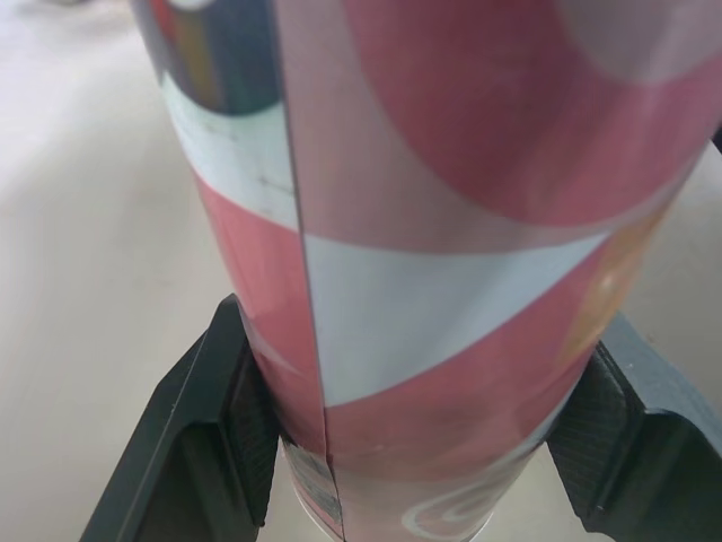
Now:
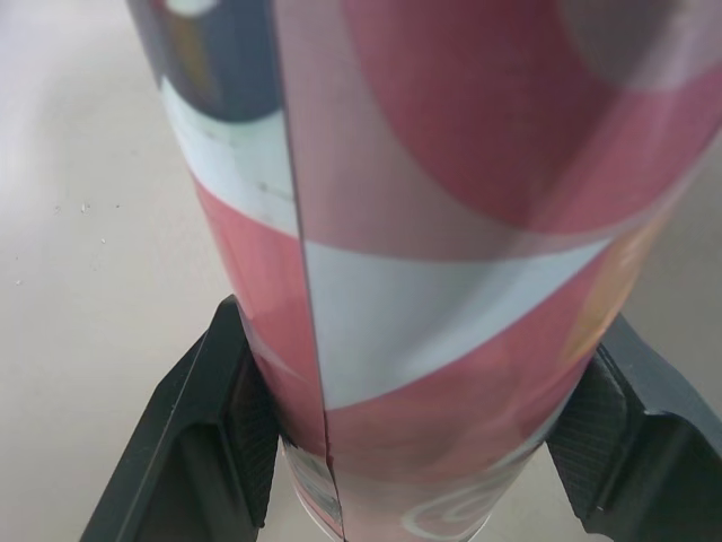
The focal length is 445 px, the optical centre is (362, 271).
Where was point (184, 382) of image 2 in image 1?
on the gripper
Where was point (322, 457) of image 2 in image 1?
on the gripper
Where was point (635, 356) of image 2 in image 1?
on the gripper
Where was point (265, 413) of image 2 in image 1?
on the gripper
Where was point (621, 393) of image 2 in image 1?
on the gripper
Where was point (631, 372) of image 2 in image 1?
on the gripper
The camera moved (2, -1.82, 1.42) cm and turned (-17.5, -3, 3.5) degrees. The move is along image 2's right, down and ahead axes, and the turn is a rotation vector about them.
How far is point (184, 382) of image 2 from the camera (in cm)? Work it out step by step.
Match in image 1: it moves with the camera, so can't triangulate
Depth: about 6.2 cm
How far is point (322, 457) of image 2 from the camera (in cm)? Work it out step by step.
Match in image 1: it moves with the camera, so can't triangulate
Depth: about 6.6 cm
